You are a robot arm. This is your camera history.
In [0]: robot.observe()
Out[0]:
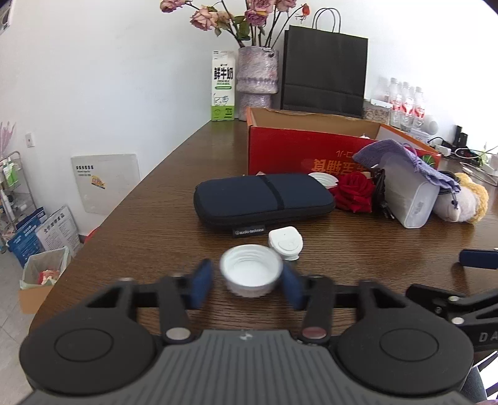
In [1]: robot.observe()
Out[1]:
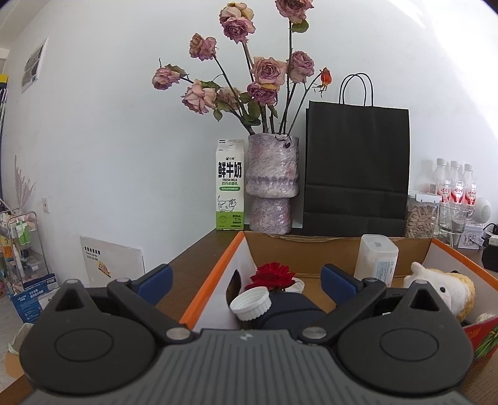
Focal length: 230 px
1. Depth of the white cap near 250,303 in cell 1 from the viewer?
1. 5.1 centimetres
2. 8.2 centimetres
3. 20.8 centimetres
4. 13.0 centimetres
3
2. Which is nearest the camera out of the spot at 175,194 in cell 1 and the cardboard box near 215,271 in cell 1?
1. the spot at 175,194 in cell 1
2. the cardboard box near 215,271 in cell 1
2
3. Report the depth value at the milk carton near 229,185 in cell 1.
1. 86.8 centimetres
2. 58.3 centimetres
2
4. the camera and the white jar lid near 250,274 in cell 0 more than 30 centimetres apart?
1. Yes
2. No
2
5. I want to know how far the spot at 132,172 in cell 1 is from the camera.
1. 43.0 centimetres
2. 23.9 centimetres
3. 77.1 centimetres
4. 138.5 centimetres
3
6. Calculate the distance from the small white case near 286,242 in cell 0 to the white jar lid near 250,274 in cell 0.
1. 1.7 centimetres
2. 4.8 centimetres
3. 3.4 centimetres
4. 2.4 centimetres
2
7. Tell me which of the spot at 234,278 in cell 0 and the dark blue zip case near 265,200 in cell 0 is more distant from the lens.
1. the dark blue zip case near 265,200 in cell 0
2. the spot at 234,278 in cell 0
1
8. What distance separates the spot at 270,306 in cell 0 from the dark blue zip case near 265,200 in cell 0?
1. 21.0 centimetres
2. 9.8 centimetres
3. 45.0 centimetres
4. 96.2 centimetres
2
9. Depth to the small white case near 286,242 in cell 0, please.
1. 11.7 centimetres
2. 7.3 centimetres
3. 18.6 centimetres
3
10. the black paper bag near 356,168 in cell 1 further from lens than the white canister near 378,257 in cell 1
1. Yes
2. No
1
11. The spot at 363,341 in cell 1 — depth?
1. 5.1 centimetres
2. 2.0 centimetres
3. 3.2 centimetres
1
